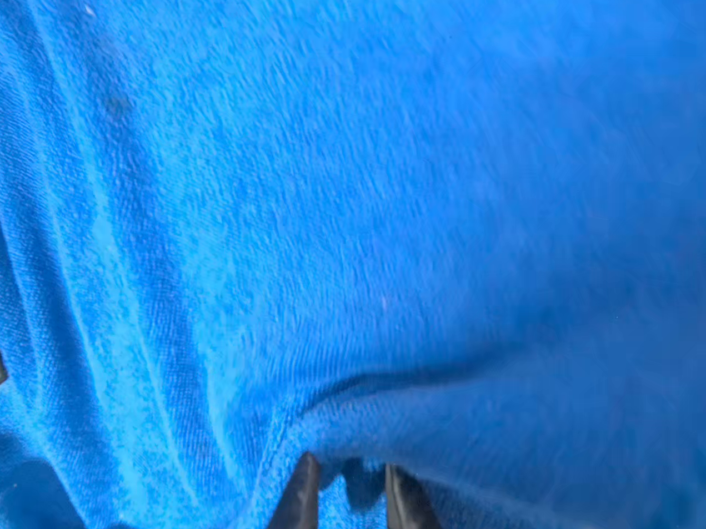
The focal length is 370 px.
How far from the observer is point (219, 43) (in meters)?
0.085

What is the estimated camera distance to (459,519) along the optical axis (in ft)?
0.270

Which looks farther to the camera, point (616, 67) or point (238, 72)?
point (238, 72)

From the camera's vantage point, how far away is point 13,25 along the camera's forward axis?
112 mm

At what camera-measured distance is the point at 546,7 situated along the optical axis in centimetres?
6.2

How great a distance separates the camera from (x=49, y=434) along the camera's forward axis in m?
0.141

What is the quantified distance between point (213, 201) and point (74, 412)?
0.103m

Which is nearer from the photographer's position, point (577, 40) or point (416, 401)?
point (577, 40)

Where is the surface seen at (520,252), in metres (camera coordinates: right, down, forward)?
(0.032, -0.002, 0.072)

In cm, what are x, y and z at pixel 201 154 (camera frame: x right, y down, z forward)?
(-3.8, -2.6, 9.3)

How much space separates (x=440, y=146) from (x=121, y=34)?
0.284ft

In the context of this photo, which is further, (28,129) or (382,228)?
(28,129)

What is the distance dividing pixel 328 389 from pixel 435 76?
0.229 feet

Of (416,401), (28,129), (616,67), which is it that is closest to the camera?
(616,67)

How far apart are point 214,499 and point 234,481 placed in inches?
0.48

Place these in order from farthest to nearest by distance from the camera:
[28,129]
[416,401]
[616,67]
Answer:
[28,129] > [416,401] > [616,67]

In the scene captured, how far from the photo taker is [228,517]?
0.123m

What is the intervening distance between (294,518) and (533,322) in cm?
5.7

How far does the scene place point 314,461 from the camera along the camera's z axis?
8.6 cm

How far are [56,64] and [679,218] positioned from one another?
0.503 feet

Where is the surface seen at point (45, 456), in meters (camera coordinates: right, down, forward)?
(-0.132, 0.077, 0.161)

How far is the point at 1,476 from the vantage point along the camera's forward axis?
0.165 m

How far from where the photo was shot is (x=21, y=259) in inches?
5.16
